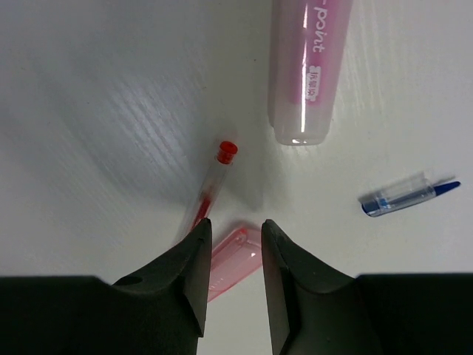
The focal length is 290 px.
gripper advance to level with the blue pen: 0.6 in
